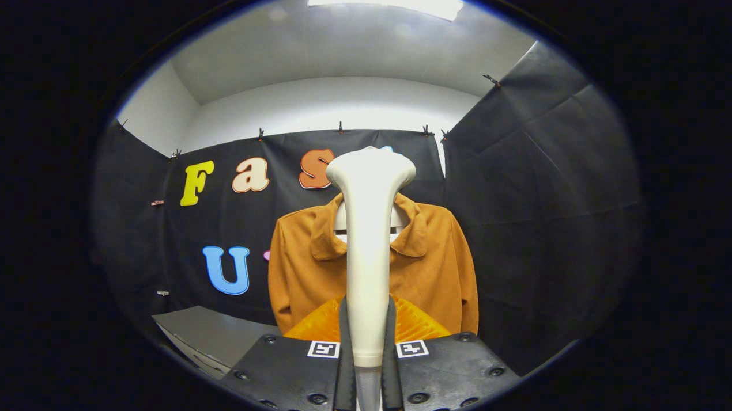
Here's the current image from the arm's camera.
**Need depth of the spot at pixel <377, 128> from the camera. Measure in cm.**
115.2 cm.

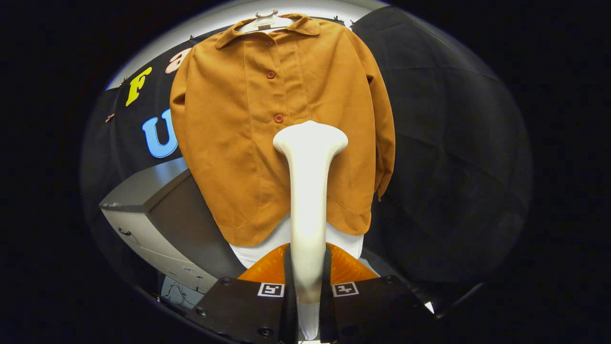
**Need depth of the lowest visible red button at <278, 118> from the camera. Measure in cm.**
24.2 cm.

